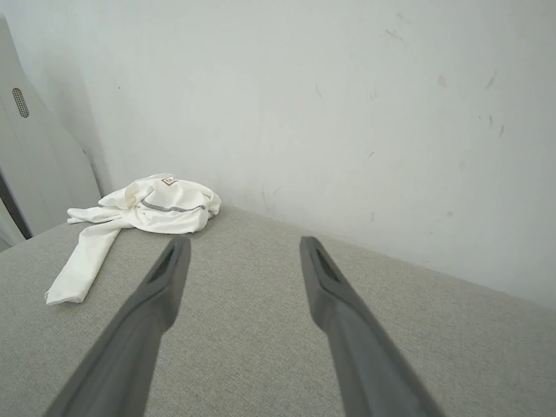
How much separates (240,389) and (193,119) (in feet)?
2.141

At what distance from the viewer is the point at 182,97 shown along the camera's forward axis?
72.4 cm

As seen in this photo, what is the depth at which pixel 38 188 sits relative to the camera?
86.1 cm

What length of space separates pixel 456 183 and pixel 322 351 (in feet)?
1.239

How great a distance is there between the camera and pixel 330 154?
1.946 ft

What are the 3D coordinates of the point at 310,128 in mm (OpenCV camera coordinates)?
(64, -162, 591)

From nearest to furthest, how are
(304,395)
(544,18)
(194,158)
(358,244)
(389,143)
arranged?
1. (304,395)
2. (544,18)
3. (389,143)
4. (358,244)
5. (194,158)

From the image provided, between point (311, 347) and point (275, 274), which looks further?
point (275, 274)

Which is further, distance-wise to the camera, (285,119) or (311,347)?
(285,119)

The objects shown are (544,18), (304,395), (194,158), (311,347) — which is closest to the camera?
(304,395)

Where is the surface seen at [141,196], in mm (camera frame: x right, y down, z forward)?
(-255, -23, 511)

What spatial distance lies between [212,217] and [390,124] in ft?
1.185

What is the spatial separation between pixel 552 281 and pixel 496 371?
307 millimetres

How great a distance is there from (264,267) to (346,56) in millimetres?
385

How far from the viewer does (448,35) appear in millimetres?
428

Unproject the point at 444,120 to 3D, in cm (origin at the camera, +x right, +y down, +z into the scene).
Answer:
(26.2, -14.0, 47.6)

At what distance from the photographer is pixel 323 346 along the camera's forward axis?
0.302m

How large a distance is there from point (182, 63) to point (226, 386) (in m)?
0.692

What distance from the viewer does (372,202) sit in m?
0.595

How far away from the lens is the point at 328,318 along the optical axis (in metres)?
0.084

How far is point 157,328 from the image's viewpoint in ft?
0.253

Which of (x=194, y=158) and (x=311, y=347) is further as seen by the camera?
(x=194, y=158)

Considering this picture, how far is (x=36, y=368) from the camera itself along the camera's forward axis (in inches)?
10.62
